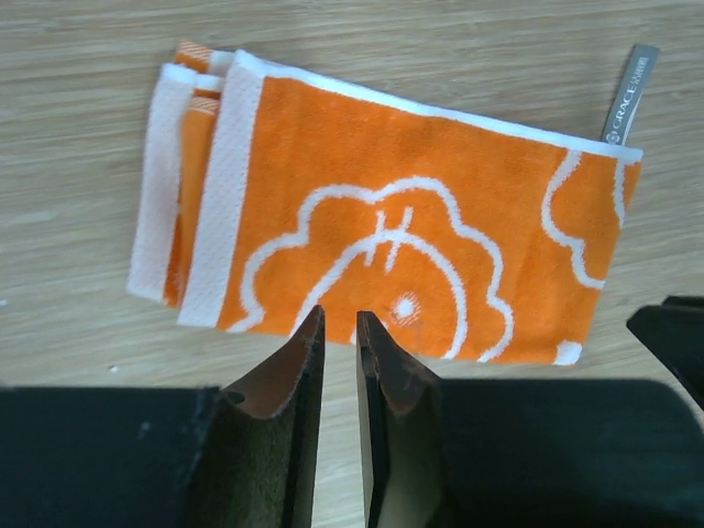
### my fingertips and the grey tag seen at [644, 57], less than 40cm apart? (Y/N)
Y

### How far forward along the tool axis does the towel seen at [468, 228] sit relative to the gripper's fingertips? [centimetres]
7.9cm

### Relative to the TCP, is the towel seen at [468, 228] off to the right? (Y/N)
Y

